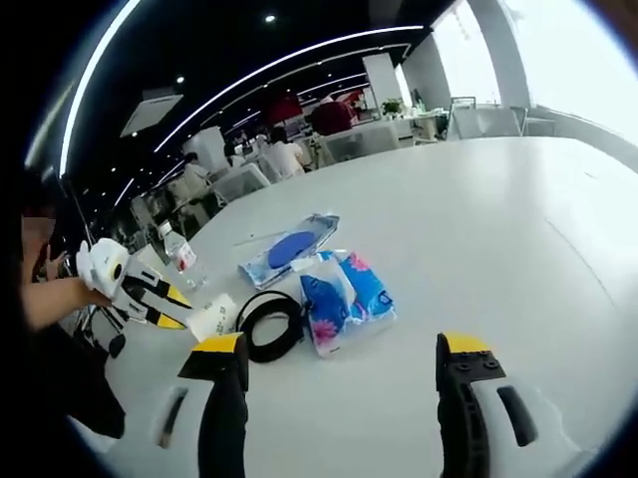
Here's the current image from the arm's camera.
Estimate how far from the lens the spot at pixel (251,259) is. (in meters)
0.457 m
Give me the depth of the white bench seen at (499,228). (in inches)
11.4 in
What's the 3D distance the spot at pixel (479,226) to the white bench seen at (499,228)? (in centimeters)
4.0 cm
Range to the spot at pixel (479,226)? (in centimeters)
31.3 cm
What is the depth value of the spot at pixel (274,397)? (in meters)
0.193 m
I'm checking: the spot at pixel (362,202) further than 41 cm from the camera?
yes
